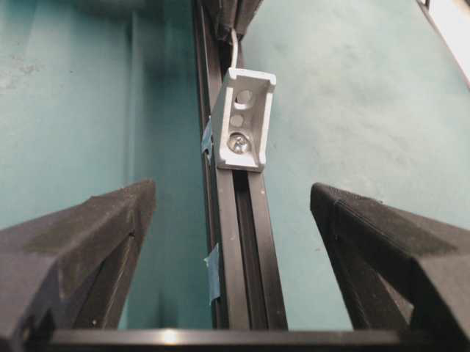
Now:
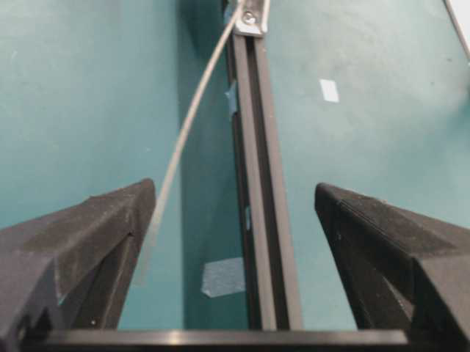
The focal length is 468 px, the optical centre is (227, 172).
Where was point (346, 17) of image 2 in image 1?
[363, 130]
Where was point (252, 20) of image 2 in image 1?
[245, 146]
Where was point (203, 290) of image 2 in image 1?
out of view
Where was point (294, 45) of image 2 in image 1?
[299, 171]
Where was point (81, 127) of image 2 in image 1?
out of view
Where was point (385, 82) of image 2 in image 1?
hidden
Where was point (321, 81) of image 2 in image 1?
hidden
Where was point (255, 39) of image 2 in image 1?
[248, 174]
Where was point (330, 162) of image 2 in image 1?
out of view
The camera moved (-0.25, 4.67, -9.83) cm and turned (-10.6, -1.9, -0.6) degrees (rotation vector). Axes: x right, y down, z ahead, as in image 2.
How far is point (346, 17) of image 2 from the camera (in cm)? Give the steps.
Match in image 1: (363, 130)
Lens distortion: small
Corrected for the turn = (363, 130) rotated by (10.6, 1.9, 0.6) degrees = (386, 41)
Parallax in x = 386 - 346 = 40 px
Pixels from centre = 386 - 227 = 159 px
Depth = (focal length × move right - pixels from centre × move ahead) / parallax = (468 × (-0.25) - 159 × (-9.83)) / 40 = (-117 - (-1562.97)) / 40 = 1445.97 / 40 = 36.1 cm
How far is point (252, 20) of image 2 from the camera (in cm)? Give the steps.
Match in image 1: (245, 146)
Lens distortion: small
Corrected for the turn = (245, 146) rotated by (10.6, 1.9, 0.6) degrees = (262, 57)
Parallax in y = 57 - 20 = 37 px
Pixels from centre = 57 - 172 = -115 px
Depth = (focal length × move down - pixels from centre × move ahead) / parallax = (468 × 4.67 - (-115) × (-9.83)) / 37 = (2185.56 - 1130.45) / 37 = 1055.11 / 37 = 28.5 cm
